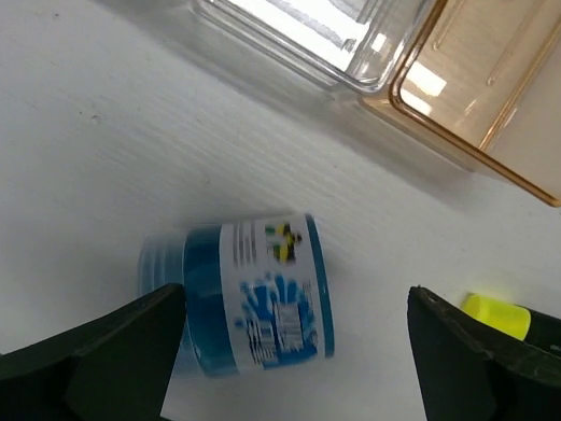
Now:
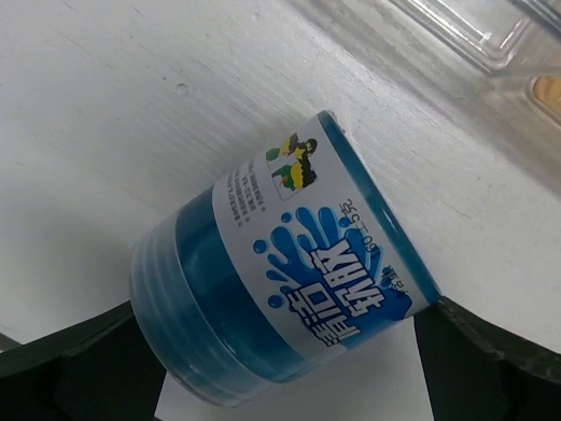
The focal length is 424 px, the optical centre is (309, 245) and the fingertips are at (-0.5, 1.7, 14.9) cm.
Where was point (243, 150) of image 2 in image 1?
[151, 164]
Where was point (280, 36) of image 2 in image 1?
[167, 73]
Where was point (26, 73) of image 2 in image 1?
out of view
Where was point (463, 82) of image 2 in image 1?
[310, 96]
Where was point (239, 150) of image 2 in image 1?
[147, 164]
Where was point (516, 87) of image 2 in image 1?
[350, 98]
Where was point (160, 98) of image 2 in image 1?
[79, 128]
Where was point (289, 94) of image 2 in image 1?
[180, 116]
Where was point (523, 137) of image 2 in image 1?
[362, 133]
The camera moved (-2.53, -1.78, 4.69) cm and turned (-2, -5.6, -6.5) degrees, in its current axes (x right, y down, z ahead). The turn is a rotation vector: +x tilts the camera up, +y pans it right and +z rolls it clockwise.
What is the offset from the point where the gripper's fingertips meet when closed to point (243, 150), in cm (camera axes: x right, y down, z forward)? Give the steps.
Match in image 1: (151, 164)
Lens distortion: small
Corrected for the turn = (151, 164) rotated by (2, 5.6, 6.5) degrees = (206, 136)
Shift in x = 206 - 243 = -37 px
Pixels from centre = 206 - 309 = -103 px
Depth = (focal length * move right - pixels from centre * move ahead) / shift = (424 * (-2.53) - (-103) * 4.69) / (-37) = (-1072.72 - (-483.07)) / (-37) = -589.65 / (-37) = 15.9 cm
Right of the camera = (x - centre x) * depth / focal length = (243 - 309) * 15.9 / 424 = -2.5 cm
Down from the camera = (y - centre y) * depth / focal length = (150 - 245) * 15.9 / 424 = -3.6 cm
Offset = (right, down, depth) - fingertips = (-2.5, -3.6, 15.9) - (-0.5, 1.7, 14.9) = (-2.0, -5.3, 1.0) cm
If I closed now, would that point be between the fingertips? no
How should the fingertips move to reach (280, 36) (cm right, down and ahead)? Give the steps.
Match in image 1: (167, 73)
Lens distortion: small
Corrected for the turn = (167, 73) rotated by (2, 5.6, 6.5) degrees = (231, 48)
Shift in x = 231 - 280 = -49 px
Pixels from centre = 231 - 309 = -78 px
Depth = (focal length * move right - pixels from centre * move ahead) / shift = (424 * (-2.53) - (-78) * 4.69) / (-49) = (-1072.72 - (-365.82)) / (-49) = -706.9 / (-49) = 14.4 cm
Right of the camera = (x - centre x) * depth / focal length = (280 - 309) * 14.4 / 424 = -1.0 cm
Down from the camera = (y - centre y) * depth / focal length = (36 - 245) * 14.4 / 424 = -7.1 cm
Offset = (right, down, depth) - fingertips = (-1.0, -7.1, 14.4) - (-0.5, 1.7, 14.9) = (-0.5, -8.8, -0.5) cm
If I closed now, would that point be between the fingertips? no
